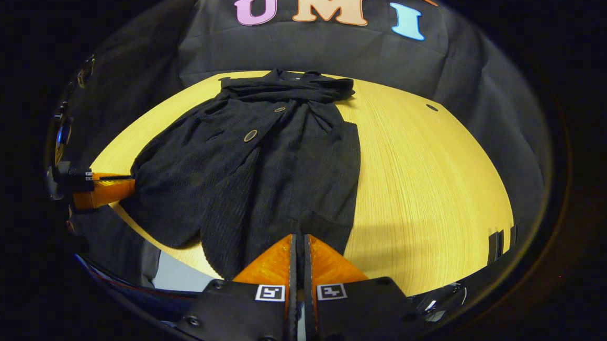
I want to know how far the round wooden table at (424,175) is from the camera. Measure in centimetres. Just the number.
22.3
which one is more distant the point at (245,95) or the point at (260,163)
point at (245,95)
Please tell me whether the point at (286,63) or the black buttoned garment at (214,165) is farther from the camera.
point at (286,63)
How far off is the point at (260,103) from whoever took this picture? Measure in centimetres. Just the number.
36.1
